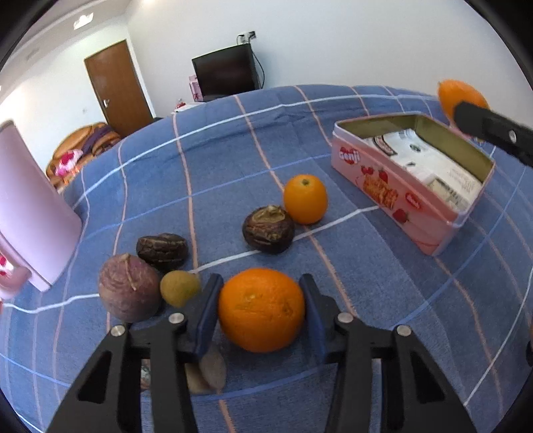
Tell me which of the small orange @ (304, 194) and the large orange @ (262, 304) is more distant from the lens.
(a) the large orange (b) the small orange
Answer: (b) the small orange
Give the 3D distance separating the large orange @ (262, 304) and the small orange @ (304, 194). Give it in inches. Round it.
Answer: 3 inches
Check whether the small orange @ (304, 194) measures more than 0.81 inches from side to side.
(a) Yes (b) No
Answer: (a) Yes
